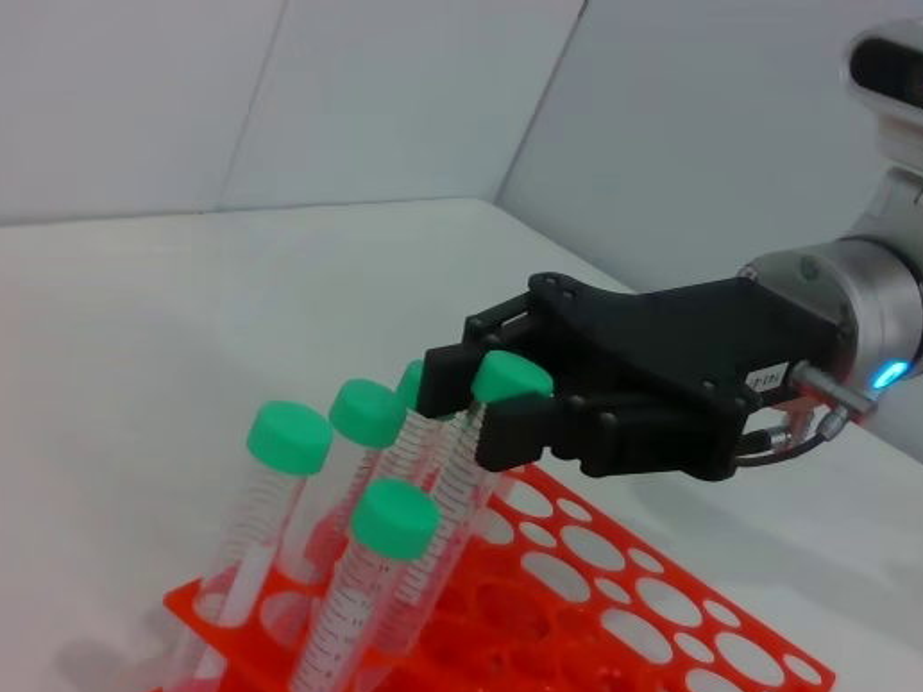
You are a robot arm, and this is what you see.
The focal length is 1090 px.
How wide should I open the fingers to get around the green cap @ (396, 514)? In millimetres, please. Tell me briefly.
Looks like 20 mm.

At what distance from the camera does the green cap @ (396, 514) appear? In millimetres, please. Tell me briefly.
Maybe 273 mm.

